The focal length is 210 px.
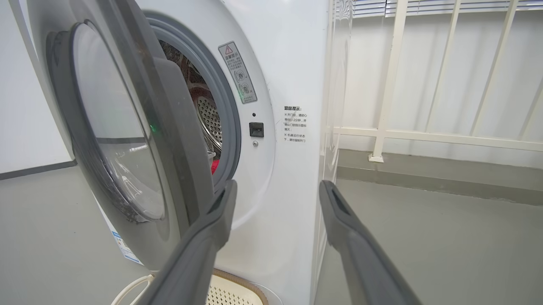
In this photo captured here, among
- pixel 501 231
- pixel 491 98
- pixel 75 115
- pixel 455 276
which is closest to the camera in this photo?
pixel 75 115

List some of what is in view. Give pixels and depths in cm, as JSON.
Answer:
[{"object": "washing machine", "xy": [289, 84], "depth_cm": 25.8}]

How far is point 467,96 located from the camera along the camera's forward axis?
1026 mm

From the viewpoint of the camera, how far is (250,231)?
1.296ft

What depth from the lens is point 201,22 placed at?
11.10 inches

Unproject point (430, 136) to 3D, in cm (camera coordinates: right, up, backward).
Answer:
(83.6, 17.9, -106.7)

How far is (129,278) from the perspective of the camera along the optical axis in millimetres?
636

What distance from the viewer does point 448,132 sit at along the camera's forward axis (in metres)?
1.12

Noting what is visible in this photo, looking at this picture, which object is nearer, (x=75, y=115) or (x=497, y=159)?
(x=75, y=115)

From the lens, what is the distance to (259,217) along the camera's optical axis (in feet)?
1.22

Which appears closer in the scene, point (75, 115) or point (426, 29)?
point (75, 115)

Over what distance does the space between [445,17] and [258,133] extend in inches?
50.57

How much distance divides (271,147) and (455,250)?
79.1cm

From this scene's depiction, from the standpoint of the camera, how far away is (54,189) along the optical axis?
1213 millimetres

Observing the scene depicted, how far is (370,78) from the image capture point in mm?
1182

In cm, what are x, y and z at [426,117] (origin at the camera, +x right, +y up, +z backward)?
(87.6, 29.7, -114.5)

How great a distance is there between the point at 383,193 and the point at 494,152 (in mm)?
700

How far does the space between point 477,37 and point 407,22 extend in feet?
1.07
